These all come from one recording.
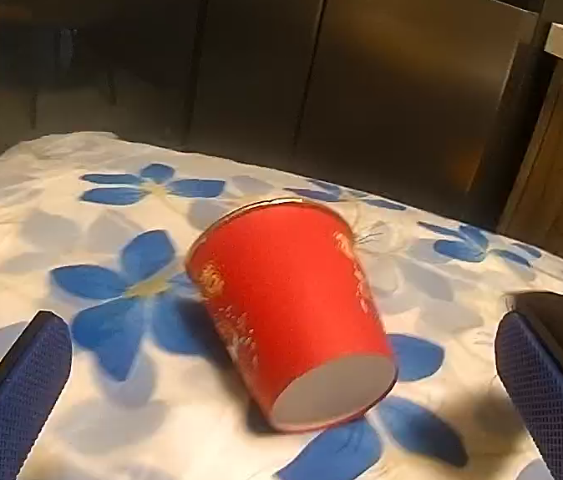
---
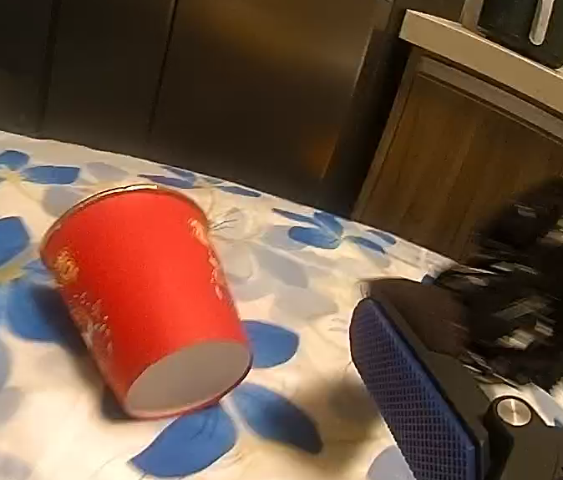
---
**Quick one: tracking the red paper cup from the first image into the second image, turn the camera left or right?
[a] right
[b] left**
[b] left

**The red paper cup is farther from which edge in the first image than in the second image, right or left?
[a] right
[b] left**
[b] left

